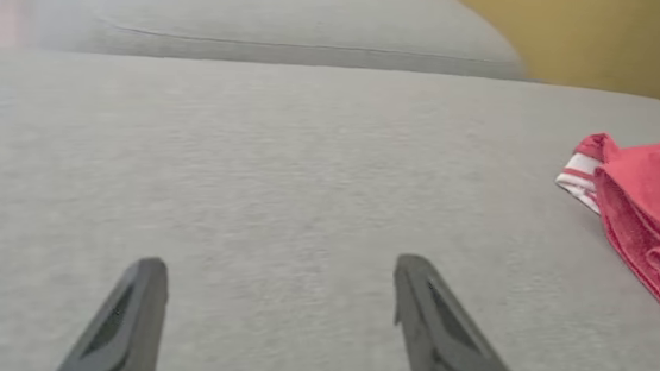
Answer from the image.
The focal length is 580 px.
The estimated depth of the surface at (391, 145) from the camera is 32.1 centimeters.
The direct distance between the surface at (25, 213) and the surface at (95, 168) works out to 4.1 centimeters.
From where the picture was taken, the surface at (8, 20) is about 126.4 centimeters away.
